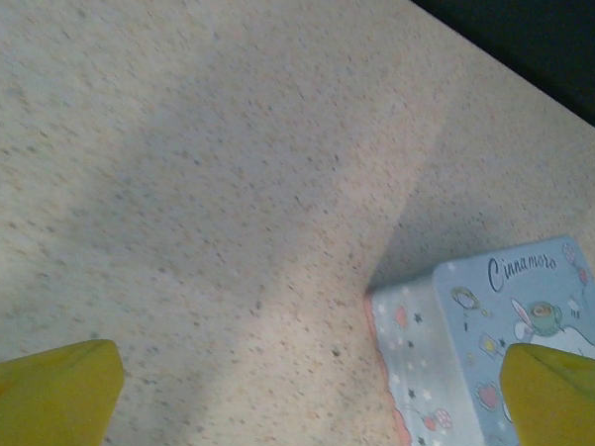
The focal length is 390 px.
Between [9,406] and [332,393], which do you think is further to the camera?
[332,393]

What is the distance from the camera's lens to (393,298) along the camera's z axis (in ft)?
0.85

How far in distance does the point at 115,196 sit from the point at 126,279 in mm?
52

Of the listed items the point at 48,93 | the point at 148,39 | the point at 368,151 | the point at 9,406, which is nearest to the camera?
the point at 9,406

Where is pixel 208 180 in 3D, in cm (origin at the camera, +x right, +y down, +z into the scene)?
(-6.1, -2.9, 26.6)

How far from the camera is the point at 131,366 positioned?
8.26 inches

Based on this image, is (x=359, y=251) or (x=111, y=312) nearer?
(x=111, y=312)

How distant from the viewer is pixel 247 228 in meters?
0.27

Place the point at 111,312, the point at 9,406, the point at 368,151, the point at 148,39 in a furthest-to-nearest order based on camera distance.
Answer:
the point at 368,151 > the point at 148,39 > the point at 111,312 > the point at 9,406

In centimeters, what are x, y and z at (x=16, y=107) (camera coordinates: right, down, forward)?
(-16.6, -6.8, 22.8)

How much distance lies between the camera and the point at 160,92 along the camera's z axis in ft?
0.90

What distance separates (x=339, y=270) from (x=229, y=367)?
105mm

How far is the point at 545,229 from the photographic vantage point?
0.43m

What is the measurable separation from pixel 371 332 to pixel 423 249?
94 millimetres

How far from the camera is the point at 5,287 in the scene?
197 millimetres

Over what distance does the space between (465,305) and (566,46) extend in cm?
46.9

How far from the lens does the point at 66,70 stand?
0.815 ft

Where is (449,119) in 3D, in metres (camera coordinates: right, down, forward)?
(0.167, -0.114, 0.416)

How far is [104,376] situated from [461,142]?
41.0 cm

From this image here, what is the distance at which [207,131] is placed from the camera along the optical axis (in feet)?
0.92

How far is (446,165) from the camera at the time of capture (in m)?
0.39

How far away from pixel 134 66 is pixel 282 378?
23.5cm

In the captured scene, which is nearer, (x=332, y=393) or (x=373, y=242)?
(x=332, y=393)
